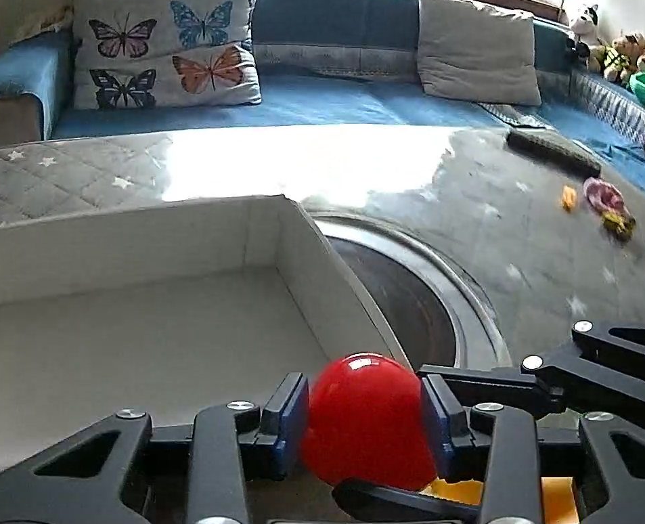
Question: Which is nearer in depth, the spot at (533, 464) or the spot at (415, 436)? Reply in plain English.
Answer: From the camera's viewpoint, the closer of the spot at (533, 464) and the spot at (415, 436) is the spot at (533, 464).

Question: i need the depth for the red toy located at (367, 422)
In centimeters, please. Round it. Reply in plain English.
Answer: The scene depth at the red toy located at (367, 422) is 15 centimetres.

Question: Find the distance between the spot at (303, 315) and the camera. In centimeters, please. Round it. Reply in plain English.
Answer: In camera coordinates, the spot at (303, 315) has a depth of 38 centimetres.

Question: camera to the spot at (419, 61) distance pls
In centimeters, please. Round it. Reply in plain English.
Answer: The camera sees the spot at (419, 61) at a depth of 195 centimetres.

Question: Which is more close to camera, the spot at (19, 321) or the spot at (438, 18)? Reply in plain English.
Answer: Of the spot at (19, 321) and the spot at (438, 18), the one in front from the camera's view is the spot at (19, 321).

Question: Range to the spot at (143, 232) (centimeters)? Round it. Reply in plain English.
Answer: The photo places the spot at (143, 232) at a depth of 35 centimetres.

